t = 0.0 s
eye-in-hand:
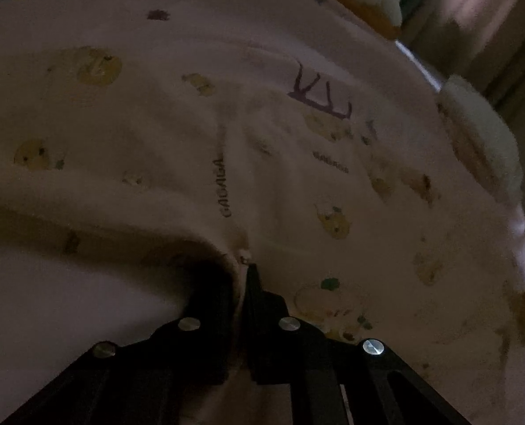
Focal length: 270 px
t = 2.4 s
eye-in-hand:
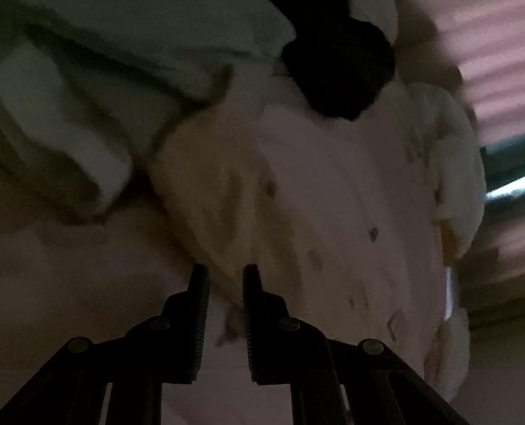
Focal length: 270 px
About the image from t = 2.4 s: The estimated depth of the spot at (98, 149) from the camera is 106mm.
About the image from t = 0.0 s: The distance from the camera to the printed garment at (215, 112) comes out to 147mm.
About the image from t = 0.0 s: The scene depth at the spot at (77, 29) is 129mm.
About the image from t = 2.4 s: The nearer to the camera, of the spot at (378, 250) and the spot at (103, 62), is the spot at (103, 62).
